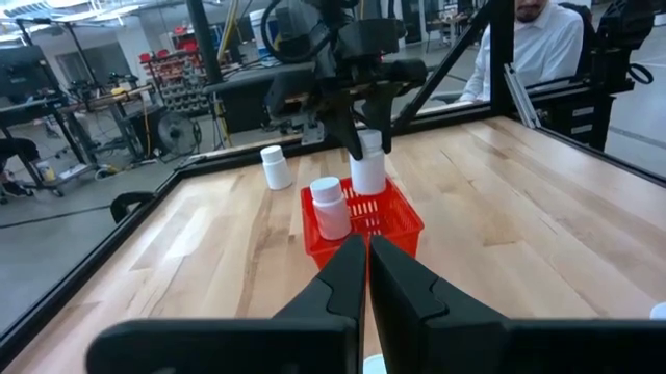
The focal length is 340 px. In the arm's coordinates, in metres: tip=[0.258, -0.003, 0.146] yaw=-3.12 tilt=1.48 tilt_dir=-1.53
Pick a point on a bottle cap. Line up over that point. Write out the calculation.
Bottle cap: at (325, 187)
Spot straight below the gripper: below the picture
Gap right in the picture ~ -0.040 m
Gap up in the picture ~ 0.243 m
Picture right, in the arm's axes = (cos(yaw), sin(yaw)) = (cos(-3.12), sin(-3.12)) = (-1.000, -0.022)
Picture up, in the arm's axes = (-sin(yaw), cos(yaw)) = (0.022, -1.000)
Move = gap right * picture right + gap up * picture up = -0.040 * (-1.000, -0.022) + 0.243 * (0.022, -1.000) = (0.045, -0.242) m
Goal = tip + move = (0.258, -0.003) + (0.045, -0.242) = (0.303, -0.245) m
Length of the move = sqrt(0.045**2 + (-0.242)**2) = 0.246 m
Lined up before the move (within 0.02 m)? 0.246 >= 0.02, so no
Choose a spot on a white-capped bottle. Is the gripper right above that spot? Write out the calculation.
White-capped bottle: at (331, 211)
Spot straight below the gripper: below the picture
Gap right in the picture ~ -0.037 m
Gap up in the picture ~ 0.232 m
Picture right, in the arm's axes = (cos(yaw), sin(yaw)) = (cos(-3.12), sin(-3.12)) = (-1.000, -0.022)
Picture up, in the arm's axes = (-sin(yaw), cos(yaw)) = (0.022, -1.000)
Move = gap right * picture right + gap up * picture up = -0.037 * (-1.000, -0.022) + 0.232 * (0.022, -1.000) = (0.042, -0.231) m
Goal = tip + move = (0.258, -0.003) + (0.042, -0.231) = (0.300, -0.234) m
Length of the move = sqrt(0.042**2 + (-0.231)**2) = 0.235 m
Lined up (within 0.02 m)? 0.235 >= 0.02, so no
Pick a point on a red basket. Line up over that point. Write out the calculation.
Red basket: at (382, 213)
Spot straight below the gripper: below the picture
Gap right in the picture ~ 0.019 m
Gap up in the picture ~ 0.270 m
Picture right, in the arm's axes = (cos(yaw), sin(yaw)) = (cos(-3.12), sin(-3.12)) = (-1.000, -0.022)
Picture up, in the arm's axes = (-sin(yaw), cos(yaw)) = (0.022, -1.000)
Move = gap right * picture right + gap up * picture up = 0.019 * (-1.000, -0.022) + 0.270 * (0.022, -1.000) = (-0.013, -0.270) m
Goal = tip + move = (0.258, -0.003) + (-0.013, -0.270) = (0.245, -0.273) m
Length of the move = sqrt((-0.013)**2 + (-0.270)**2) = 0.270 m
Lined up before the move (within 0.02 m)? 0.270 >= 0.02, so no
